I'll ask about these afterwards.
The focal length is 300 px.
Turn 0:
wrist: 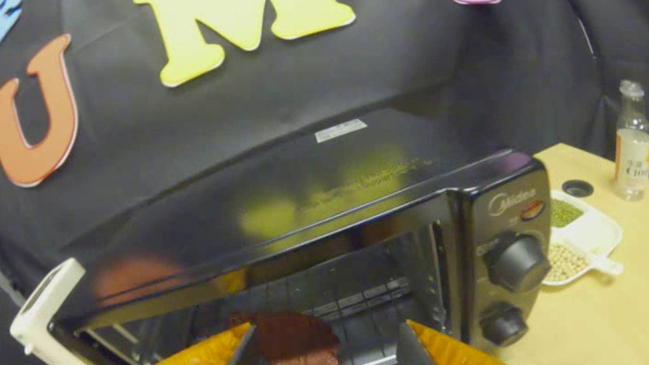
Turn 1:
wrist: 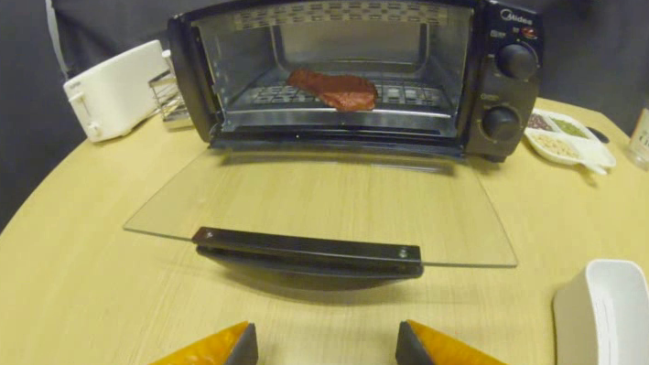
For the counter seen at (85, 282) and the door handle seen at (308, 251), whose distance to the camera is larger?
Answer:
the counter
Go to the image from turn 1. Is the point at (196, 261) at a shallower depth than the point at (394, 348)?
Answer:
no
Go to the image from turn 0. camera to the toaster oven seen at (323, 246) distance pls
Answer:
10.8 centimetres
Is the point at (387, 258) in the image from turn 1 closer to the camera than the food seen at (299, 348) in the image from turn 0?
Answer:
yes
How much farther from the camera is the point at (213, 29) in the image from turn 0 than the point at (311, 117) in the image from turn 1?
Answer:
10.8 centimetres
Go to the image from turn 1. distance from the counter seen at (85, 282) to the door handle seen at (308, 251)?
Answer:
22.5 centimetres
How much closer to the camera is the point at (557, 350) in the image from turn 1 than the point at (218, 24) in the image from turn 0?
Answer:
31.0 centimetres
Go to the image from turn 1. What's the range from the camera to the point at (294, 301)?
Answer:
17.7 centimetres
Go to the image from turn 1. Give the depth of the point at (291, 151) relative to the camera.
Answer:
31.1 centimetres
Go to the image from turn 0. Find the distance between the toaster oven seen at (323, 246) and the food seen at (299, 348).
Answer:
13.2 centimetres
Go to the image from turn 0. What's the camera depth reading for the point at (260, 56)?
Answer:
45.0 centimetres
